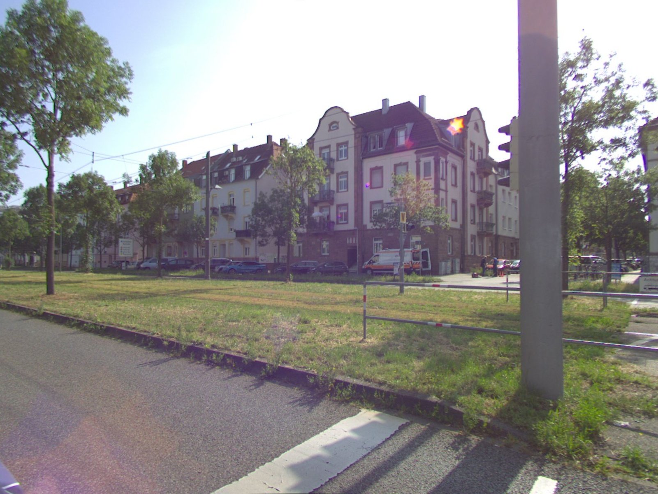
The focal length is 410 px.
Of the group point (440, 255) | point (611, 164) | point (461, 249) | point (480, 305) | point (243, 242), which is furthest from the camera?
point (243, 242)

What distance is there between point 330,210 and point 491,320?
3741 centimetres

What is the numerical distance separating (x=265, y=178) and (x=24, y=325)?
155ft

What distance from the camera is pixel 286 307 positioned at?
33.8 ft

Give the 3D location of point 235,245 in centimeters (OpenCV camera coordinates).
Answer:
(-1292, -12, 5599)

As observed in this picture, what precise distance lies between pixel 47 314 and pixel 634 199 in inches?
1050

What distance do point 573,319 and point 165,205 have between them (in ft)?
83.7

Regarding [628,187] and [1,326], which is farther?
[628,187]

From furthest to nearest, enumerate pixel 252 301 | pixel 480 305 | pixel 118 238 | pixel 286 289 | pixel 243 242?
pixel 118 238 → pixel 243 242 → pixel 286 289 → pixel 252 301 → pixel 480 305

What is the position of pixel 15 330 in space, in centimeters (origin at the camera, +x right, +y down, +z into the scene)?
(-637, 165, 796)

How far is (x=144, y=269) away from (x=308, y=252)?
20.2 m

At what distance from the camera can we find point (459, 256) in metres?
42.6

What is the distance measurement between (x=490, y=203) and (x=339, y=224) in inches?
694

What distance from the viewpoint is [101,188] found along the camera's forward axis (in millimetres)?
37275

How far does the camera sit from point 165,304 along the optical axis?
1135 cm

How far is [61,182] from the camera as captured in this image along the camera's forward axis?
120 ft

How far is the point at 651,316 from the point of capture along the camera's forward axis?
32.5ft

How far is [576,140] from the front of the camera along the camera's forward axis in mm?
14280

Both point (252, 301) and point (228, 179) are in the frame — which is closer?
point (252, 301)

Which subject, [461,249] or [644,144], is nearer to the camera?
[644,144]

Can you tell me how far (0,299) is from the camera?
12661 mm

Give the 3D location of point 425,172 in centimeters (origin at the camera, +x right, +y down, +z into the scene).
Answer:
(910, -684, 3935)

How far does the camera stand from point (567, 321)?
881 cm
